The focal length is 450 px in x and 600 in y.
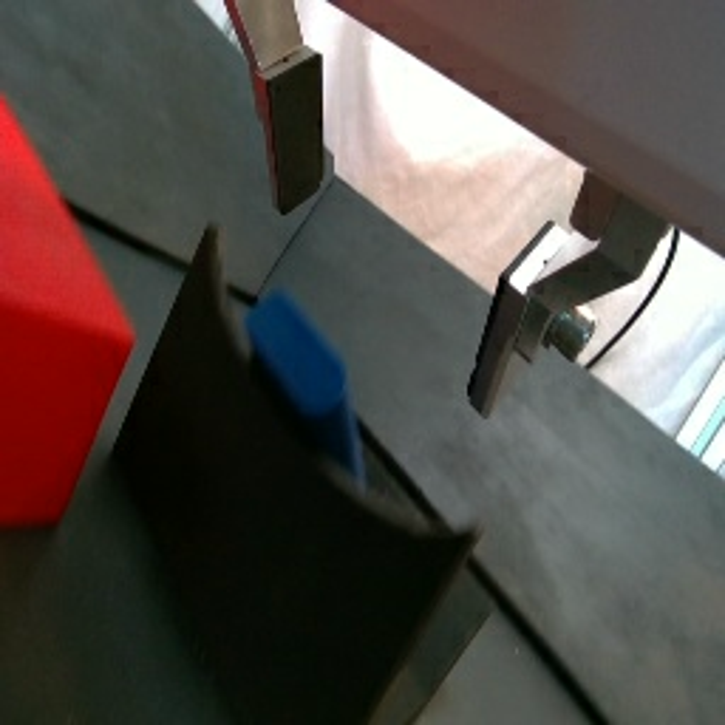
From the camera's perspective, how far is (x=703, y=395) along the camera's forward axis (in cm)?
42.7

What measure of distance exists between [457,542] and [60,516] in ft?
0.371

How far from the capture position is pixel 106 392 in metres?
0.121

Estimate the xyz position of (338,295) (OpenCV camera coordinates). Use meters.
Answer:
(-0.016, -0.054, 0.465)

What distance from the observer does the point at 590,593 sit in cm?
29.8

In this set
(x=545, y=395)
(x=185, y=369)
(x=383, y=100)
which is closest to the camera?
(x=185, y=369)

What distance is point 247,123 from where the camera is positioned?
473mm

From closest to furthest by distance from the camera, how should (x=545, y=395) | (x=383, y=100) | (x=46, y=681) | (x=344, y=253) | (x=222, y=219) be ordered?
(x=46, y=681) → (x=545, y=395) → (x=222, y=219) → (x=344, y=253) → (x=383, y=100)

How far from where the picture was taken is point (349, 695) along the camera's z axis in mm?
105

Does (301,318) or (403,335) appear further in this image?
(403,335)

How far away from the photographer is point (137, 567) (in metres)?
0.137

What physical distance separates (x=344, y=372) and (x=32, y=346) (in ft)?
0.246

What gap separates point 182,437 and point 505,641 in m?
0.220

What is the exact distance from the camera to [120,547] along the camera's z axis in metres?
0.138

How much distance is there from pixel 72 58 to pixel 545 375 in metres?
0.430

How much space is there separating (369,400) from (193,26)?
12.51 inches

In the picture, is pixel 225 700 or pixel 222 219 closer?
pixel 225 700

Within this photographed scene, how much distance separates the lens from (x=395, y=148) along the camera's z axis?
66.4 centimetres

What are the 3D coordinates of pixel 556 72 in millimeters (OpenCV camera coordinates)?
(31, -34, 67)

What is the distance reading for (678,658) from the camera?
277 millimetres

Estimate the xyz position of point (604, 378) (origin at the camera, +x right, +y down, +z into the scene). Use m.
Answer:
(0.280, 0.011, 0.492)

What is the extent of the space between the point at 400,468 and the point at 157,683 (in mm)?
251
